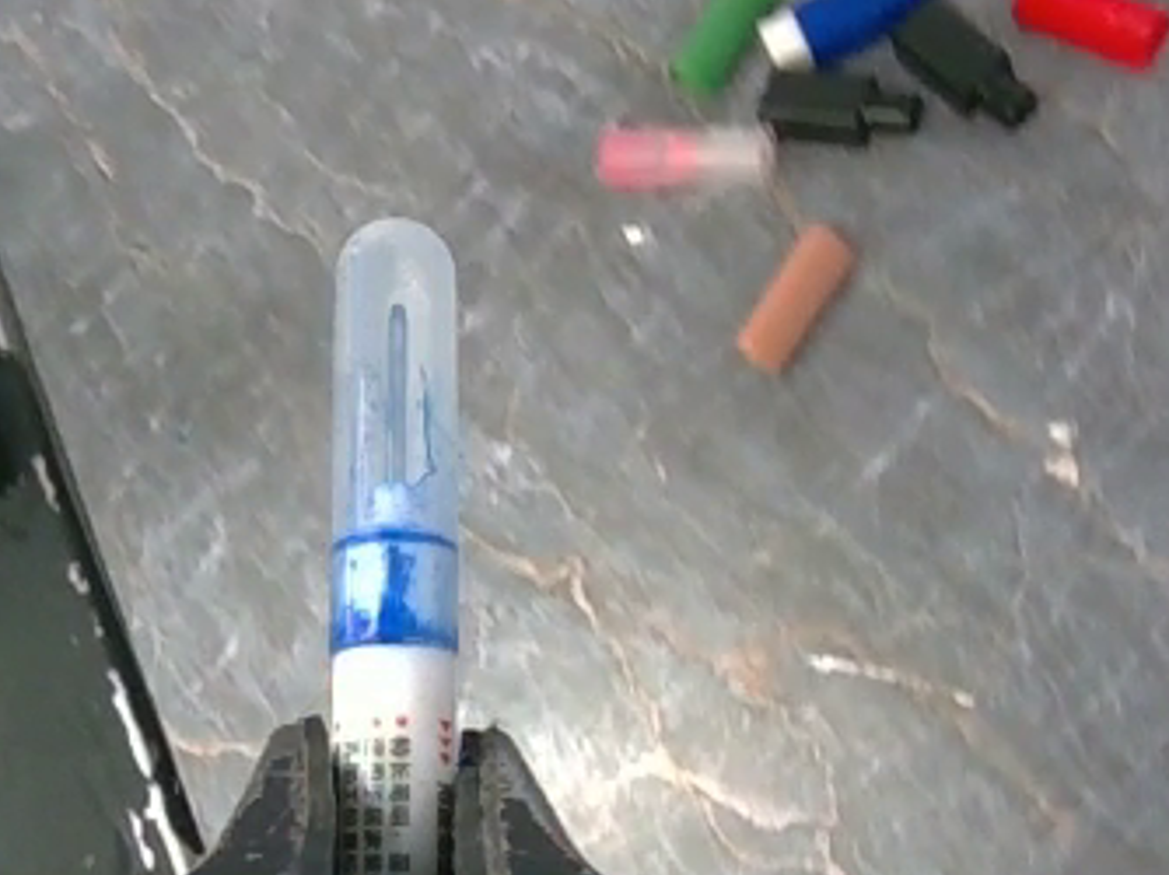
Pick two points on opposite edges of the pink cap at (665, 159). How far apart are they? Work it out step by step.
Physical size ≈ 4.0 cm
Edges: (596, 159), (771, 159)
Size in the image = 771 - 596 = 175 px
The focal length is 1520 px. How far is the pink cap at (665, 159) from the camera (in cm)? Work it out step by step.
Depth = focal length · physical size / size in the image = 1520 · 4.0 / 175 = 34.7 cm
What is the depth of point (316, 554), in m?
0.370
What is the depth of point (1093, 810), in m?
0.281
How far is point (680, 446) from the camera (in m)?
0.334
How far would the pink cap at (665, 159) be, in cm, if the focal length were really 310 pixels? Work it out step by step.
Depth = focal length · physical size / size in the image = 310 · 4.0 / 175 = 7.1 cm
